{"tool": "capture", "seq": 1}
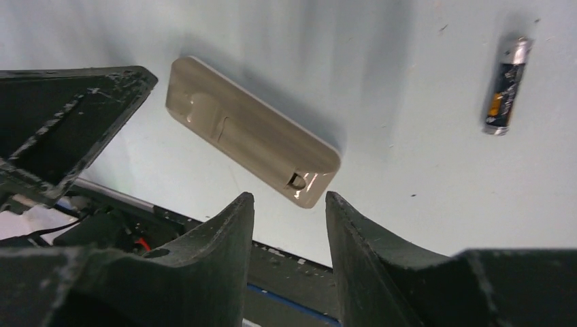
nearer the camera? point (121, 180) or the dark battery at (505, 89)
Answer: dark battery at (505, 89)
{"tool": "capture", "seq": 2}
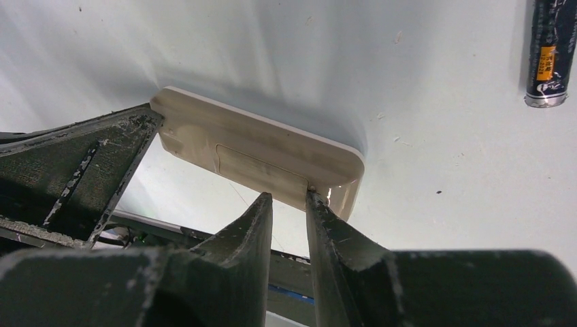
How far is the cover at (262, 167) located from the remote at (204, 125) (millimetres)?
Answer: 41
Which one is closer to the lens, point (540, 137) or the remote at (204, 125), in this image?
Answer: point (540, 137)
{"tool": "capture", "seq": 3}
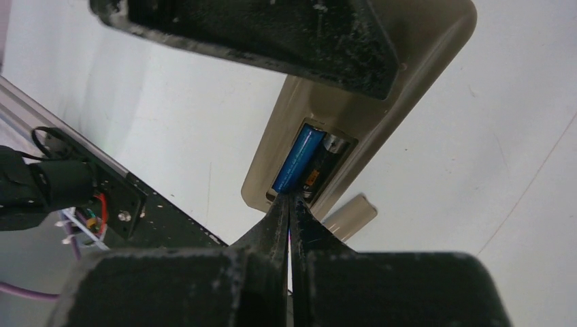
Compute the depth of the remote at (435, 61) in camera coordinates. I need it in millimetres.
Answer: 91
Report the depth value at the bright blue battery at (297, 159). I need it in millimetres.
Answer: 125
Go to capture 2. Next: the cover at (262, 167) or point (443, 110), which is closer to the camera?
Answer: point (443, 110)
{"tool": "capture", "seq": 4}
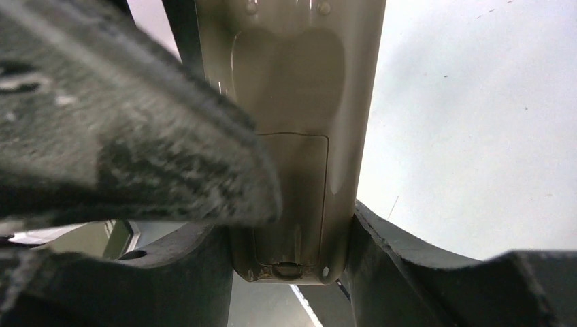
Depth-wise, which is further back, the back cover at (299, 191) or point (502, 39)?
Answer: point (502, 39)
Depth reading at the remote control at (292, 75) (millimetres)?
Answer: 74
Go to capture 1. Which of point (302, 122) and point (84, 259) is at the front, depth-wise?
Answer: point (84, 259)
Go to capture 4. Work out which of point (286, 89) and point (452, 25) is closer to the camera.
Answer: point (286, 89)
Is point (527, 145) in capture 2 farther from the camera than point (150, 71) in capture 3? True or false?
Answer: False
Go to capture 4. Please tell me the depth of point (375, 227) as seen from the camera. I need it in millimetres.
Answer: 97
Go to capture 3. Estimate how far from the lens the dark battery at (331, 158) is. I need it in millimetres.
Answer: 123
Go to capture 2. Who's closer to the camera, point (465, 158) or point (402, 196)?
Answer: point (465, 158)
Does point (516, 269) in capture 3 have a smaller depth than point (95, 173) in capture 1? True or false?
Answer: True
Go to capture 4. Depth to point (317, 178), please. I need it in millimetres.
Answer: 90
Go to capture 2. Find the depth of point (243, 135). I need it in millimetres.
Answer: 153
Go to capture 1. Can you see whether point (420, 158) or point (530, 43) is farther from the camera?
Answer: point (420, 158)
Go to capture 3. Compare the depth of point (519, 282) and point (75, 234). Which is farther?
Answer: point (75, 234)
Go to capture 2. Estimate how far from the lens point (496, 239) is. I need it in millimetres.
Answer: 142
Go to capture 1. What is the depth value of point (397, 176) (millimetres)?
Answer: 179
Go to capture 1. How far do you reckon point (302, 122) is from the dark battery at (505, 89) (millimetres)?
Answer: 109
